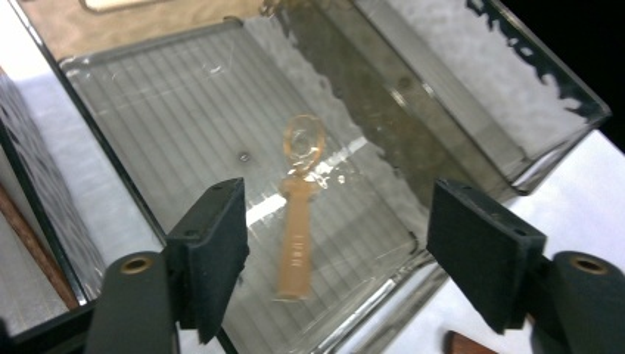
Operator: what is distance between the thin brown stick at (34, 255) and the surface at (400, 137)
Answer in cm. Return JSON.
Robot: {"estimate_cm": 21.8}
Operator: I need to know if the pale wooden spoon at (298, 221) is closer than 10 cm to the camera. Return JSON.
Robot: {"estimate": false}
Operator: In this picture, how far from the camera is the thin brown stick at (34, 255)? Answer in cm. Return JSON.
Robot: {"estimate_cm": 16.6}
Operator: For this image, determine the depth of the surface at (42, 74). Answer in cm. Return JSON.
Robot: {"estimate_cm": 21.2}
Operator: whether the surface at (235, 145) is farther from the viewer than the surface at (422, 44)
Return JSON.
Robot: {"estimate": false}
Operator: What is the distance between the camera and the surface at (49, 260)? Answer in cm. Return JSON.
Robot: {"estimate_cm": 16.6}
